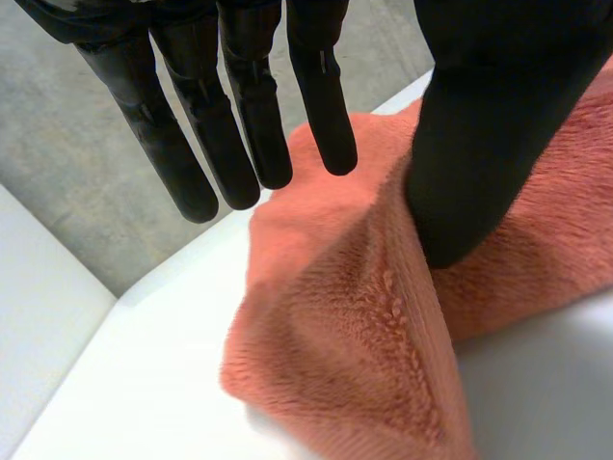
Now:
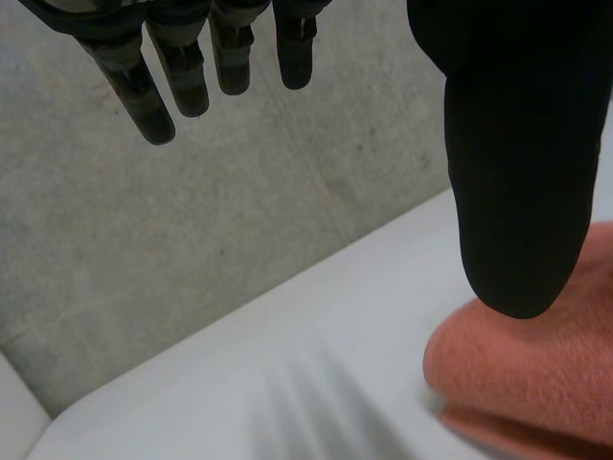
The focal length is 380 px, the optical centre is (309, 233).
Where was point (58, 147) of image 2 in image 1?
out of view
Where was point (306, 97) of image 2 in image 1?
out of view
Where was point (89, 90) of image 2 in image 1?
out of view
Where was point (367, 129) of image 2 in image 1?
out of view
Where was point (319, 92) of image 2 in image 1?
out of view
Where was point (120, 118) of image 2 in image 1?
out of view
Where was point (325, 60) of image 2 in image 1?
out of view
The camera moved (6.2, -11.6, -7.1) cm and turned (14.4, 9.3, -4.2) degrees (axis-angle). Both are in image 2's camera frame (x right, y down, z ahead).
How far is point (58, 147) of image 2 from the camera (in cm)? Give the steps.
Same point in image 1: out of view, so can't triangulate
Estimated depth: about 56.1 cm
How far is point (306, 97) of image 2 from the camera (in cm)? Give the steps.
Same point in image 1: out of view, so can't triangulate
Estimated depth: about 67.7 cm
